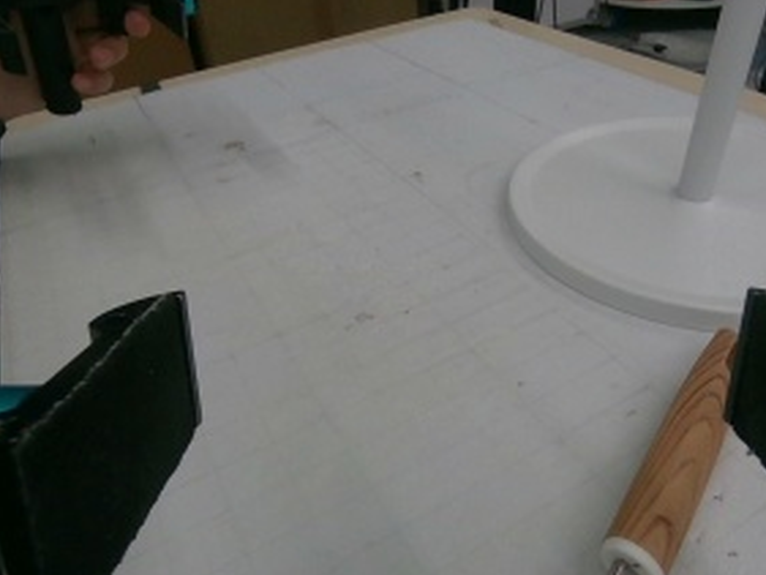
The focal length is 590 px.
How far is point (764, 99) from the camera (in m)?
0.476
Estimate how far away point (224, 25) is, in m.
1.692
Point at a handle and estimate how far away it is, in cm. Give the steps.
Location: (674, 467)
Endpoints: (656, 441), (712, 468)
Apparent span = √((712 - 656)² + (468 - 441)²) = 62 px
True span ≈ 2.0 cm
Distance from the camera = focal length · true span / apparent span = 590 · 2.0 / 62 = 19.0 cm
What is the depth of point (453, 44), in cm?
61.4
